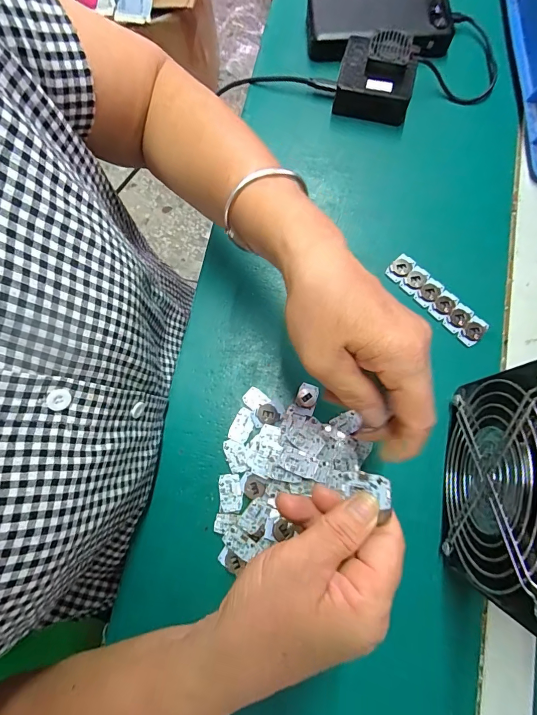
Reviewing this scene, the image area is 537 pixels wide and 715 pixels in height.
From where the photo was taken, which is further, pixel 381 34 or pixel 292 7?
pixel 292 7

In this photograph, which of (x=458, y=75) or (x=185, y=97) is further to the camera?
(x=458, y=75)

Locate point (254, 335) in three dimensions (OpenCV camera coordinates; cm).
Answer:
(-1.4, -2.1, 36.5)

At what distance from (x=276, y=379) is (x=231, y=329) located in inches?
2.60

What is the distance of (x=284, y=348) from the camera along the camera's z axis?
364 millimetres

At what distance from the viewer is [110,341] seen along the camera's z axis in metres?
0.23

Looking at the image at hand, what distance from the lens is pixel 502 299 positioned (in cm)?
37.5

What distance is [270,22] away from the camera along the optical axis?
437mm

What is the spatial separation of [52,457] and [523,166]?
50.9cm

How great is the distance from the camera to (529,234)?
386 millimetres

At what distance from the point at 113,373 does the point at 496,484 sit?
263mm

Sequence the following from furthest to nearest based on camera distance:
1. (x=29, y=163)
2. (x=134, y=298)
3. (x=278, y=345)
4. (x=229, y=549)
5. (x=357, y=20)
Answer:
(x=357, y=20) > (x=278, y=345) > (x=229, y=549) > (x=134, y=298) > (x=29, y=163)

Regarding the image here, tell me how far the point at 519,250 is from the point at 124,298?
381mm

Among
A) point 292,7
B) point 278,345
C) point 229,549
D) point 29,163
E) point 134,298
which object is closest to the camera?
point 29,163

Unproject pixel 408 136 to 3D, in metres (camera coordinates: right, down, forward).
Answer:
(0.157, -0.247, 0.423)

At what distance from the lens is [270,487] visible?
1.039 feet

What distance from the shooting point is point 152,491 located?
1.074 feet

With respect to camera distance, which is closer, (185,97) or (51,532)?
(51,532)

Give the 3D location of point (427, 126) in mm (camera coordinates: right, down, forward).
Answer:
(176, -257, 421)

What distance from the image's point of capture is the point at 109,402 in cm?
24.5

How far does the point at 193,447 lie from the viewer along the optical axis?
1.120ft

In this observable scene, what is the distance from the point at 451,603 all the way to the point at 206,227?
3.668 ft

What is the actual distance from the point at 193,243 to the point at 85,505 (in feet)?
3.49
